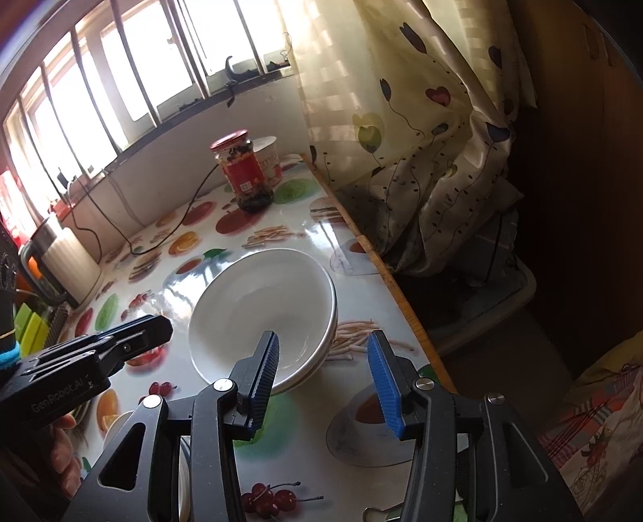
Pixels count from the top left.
[request] I'd like the distance from the camera to the spot at x=327, y=480. Report lengths in centimeters. Number only.
[reply] 12.8
[request] need distance the spot at x=289, y=131 to the spot at x=194, y=311
Report lengths in centimeters. Number only.
[reply] 52.0
[request] Estimate the distance from the camera to the spot at x=194, y=311. Report lengths in centimeters. Number only.
[reply] 17.2
[request] Please tell me the depth of the spot at x=289, y=131 as seen from the camera. Report lengths in centimeters. Number only.
[reply] 53.0
[request] I need the actual distance from the spot at x=165, y=135 to the spot at x=327, y=480, not the on-screen one. Report lengths in centimeters. Number only.
[reply] 69.4
[request] What's the range from the camera to the spot at x=372, y=152? Report lengths in centimeters. Number only.
[reply] 39.5
[request] Find the depth of the spot at x=142, y=409. Report lengths in centimeters. Number only.
[reply] 5.6
